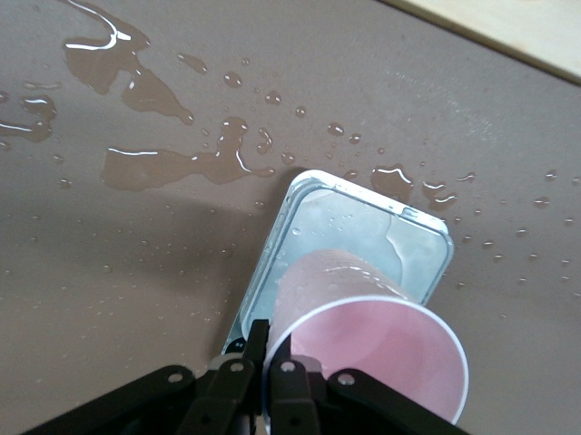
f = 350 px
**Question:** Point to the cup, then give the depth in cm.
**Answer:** 363,336, 19.7 cm

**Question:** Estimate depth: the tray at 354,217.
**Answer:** ~26.5 cm

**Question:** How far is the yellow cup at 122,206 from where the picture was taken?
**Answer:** not in this picture

